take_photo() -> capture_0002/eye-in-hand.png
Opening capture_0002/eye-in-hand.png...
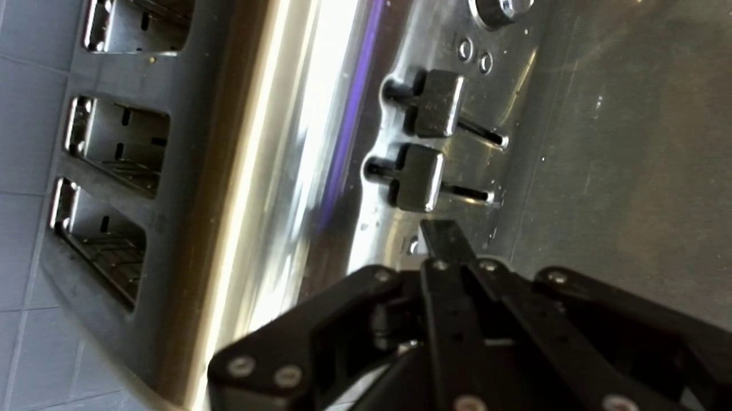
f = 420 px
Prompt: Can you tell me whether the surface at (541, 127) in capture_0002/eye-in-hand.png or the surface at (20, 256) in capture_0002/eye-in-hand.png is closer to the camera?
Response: The surface at (541, 127) in capture_0002/eye-in-hand.png.

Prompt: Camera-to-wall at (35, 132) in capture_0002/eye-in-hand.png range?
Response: 326 mm.

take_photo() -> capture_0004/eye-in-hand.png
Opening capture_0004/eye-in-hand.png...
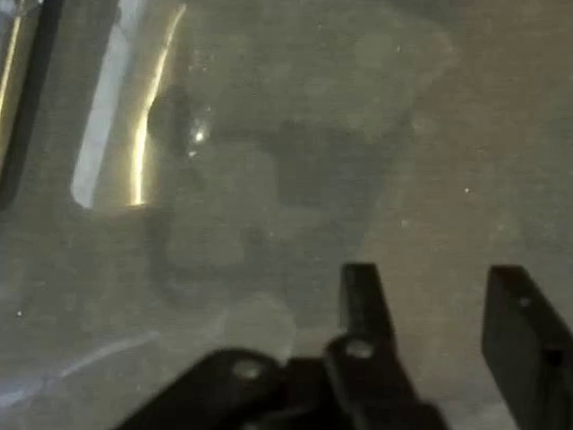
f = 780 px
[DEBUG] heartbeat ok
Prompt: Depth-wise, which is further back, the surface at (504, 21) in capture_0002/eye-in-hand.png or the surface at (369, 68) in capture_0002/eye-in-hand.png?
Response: The surface at (504, 21) in capture_0002/eye-in-hand.png.

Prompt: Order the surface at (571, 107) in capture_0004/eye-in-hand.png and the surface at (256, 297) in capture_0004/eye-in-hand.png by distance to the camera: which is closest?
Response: The surface at (571, 107) in capture_0004/eye-in-hand.png.

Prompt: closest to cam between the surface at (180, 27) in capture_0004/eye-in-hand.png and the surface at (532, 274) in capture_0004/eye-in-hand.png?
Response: The surface at (532, 274) in capture_0004/eye-in-hand.png.

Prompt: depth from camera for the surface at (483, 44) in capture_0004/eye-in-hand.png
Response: 255 mm.

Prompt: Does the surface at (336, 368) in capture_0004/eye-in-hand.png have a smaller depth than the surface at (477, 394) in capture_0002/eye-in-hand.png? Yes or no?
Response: No.

